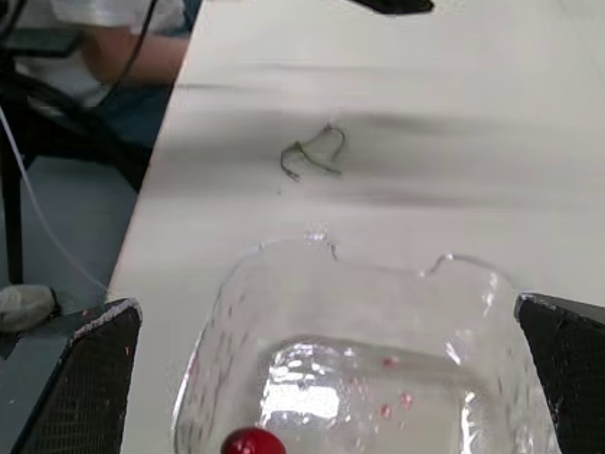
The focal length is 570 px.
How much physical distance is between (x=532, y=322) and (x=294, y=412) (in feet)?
0.73

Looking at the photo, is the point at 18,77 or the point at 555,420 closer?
the point at 555,420

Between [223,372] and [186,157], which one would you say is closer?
[223,372]

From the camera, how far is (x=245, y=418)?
297 millimetres

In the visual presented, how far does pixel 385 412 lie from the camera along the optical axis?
0.30 meters

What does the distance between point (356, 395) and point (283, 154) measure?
218mm

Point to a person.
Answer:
(131, 9)

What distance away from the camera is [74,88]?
842mm

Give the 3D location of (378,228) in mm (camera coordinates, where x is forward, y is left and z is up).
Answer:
(398, -52, -1)

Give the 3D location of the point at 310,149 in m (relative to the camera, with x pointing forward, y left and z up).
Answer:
(0.462, -0.006, 0.062)

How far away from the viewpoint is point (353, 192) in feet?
1.40

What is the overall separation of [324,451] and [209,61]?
1.365 feet

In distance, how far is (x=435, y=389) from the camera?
0.31 metres

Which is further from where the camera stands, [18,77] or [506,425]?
[18,77]

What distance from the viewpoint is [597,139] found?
469mm

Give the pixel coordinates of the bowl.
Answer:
(497, 353)

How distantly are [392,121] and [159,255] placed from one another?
22.8cm

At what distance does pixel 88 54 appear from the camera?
0.81 metres

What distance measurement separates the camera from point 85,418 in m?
0.07
